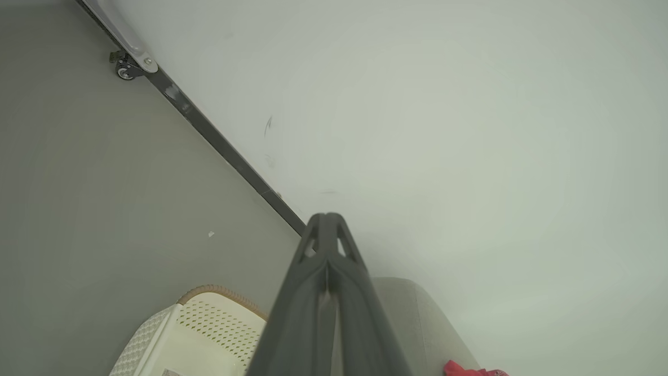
Q1. Please tell me whether pixel [460, 21] or pixel [565, 244] is farther from the camera.
A1. pixel [565, 244]

Q2. what depth is pixel [139, 51] at
No need to be exact.
A2. approximately 544 mm

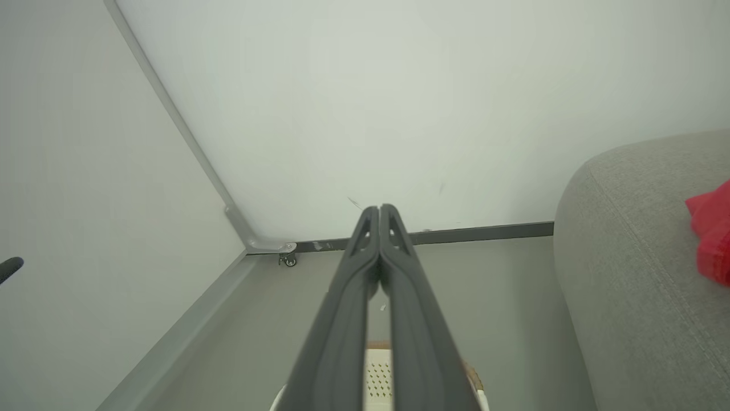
Q3. Please tell me whether pixel [275, 293] or pixel [343, 63] is farther from the camera.
A3. pixel [275, 293]

Q4. what depth is pixel [106, 107] at
No need to be exact.
A4. approximately 640 mm

